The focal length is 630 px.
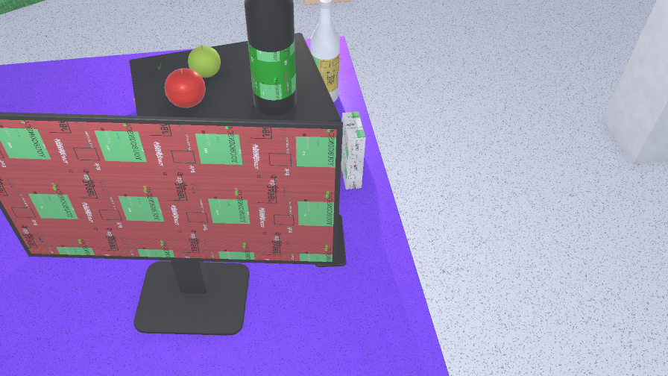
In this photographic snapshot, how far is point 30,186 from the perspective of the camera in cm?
104.8

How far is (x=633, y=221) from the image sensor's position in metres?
2.668

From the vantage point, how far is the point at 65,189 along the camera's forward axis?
3.452ft

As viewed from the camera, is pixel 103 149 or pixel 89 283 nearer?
pixel 103 149

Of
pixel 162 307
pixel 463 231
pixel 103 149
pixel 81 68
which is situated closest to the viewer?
pixel 103 149

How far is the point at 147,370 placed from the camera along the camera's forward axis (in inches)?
47.41

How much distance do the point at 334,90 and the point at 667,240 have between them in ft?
5.641

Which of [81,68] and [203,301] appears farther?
[81,68]

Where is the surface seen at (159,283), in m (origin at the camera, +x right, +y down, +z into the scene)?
(-0.368, 0.202, 1.321)

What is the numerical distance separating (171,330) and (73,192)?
1.172ft

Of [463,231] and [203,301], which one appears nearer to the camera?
[203,301]

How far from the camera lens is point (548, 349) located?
2.265m

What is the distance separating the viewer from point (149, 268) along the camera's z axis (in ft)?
4.418

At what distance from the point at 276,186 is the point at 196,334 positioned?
1.343 feet

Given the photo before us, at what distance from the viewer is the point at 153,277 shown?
1.331 metres

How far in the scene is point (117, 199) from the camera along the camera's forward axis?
3.506ft

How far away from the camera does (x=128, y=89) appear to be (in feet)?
5.730

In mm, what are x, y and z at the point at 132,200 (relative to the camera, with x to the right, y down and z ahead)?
(-344, 21, 1070)

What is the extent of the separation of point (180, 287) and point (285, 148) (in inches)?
18.98

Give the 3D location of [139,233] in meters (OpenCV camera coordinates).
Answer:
(-0.354, 0.083, 1.141)

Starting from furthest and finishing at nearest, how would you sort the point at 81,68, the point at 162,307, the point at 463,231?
the point at 463,231, the point at 81,68, the point at 162,307

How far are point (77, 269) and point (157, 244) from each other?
0.302 metres

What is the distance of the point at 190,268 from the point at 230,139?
38.8 centimetres
